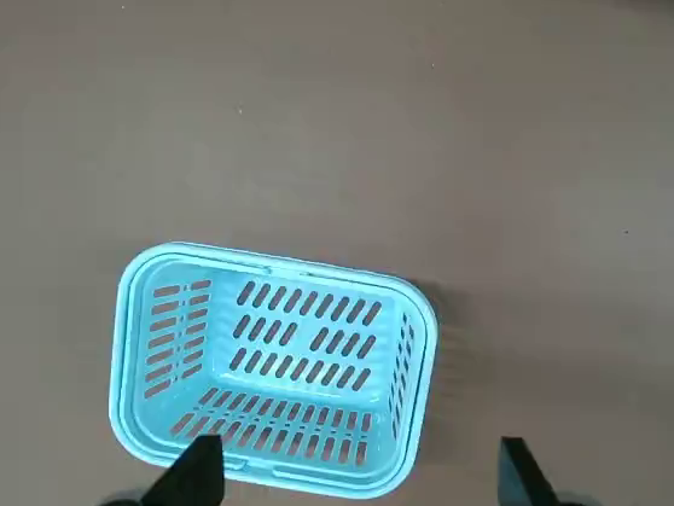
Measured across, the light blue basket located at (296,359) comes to 31.9 centimeters.
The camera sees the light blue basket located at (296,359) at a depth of 65.1 centimeters.
